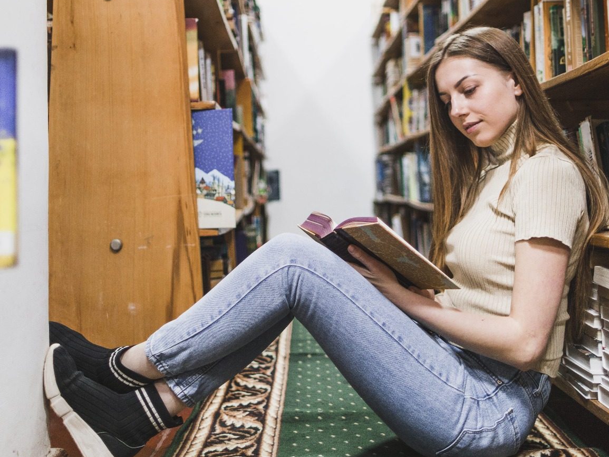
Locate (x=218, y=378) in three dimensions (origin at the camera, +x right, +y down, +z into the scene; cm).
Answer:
(-16, 27, 98)

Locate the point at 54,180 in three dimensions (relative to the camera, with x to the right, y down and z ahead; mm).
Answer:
(-640, -124, 1389)

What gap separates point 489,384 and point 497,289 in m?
0.17

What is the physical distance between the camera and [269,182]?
13.4 feet

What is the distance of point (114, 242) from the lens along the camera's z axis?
55.1 inches

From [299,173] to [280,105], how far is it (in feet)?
1.78

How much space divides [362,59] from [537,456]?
3.64 metres

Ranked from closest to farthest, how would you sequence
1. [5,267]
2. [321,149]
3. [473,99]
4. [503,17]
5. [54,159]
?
[5,267] → [473,99] → [54,159] → [503,17] → [321,149]

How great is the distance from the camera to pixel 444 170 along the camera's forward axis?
3.99 ft

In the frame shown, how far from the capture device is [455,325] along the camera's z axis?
91cm

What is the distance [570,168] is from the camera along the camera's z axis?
0.93m

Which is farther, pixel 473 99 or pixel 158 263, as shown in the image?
pixel 158 263

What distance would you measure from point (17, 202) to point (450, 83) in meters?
0.86

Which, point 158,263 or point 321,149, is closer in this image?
point 158,263

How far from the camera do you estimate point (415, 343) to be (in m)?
0.94

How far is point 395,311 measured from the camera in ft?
3.13

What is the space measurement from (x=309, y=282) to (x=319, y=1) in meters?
3.72

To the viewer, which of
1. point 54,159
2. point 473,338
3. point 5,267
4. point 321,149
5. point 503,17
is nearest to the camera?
point 5,267

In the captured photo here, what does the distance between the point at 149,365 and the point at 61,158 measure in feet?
2.27

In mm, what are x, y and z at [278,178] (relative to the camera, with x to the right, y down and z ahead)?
(-197, -384, 4136)

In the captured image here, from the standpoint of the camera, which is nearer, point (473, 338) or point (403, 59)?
point (473, 338)

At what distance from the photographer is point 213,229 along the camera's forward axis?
1570mm

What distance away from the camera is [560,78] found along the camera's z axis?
1.17m
